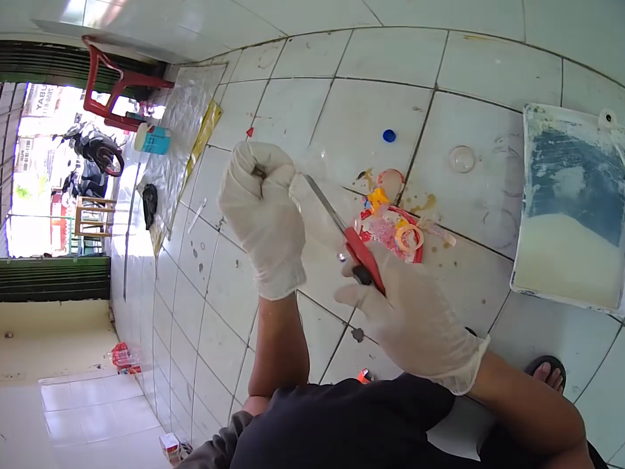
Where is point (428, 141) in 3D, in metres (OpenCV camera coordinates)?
(0.255, -0.207, 0.533)

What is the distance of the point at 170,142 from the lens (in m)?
1.399

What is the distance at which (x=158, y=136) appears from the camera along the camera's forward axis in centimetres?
134.1

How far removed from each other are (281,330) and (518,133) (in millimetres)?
575

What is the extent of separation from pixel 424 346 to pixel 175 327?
1457mm

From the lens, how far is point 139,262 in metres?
1.738

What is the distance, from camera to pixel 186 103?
1332 mm

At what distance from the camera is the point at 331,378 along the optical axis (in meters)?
0.671

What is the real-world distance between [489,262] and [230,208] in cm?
48.3

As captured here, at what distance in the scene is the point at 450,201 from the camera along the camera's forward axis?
19.81 inches

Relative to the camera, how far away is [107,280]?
2650 mm

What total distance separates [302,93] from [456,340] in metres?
0.802

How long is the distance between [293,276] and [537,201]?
0.462m

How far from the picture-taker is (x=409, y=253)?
21.00 inches

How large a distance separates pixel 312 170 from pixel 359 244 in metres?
0.541

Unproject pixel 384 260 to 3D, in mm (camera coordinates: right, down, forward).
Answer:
(60, 21, 219)

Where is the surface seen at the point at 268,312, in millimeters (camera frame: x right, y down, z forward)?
(-45, 79, 267)

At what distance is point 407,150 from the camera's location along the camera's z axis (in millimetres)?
562
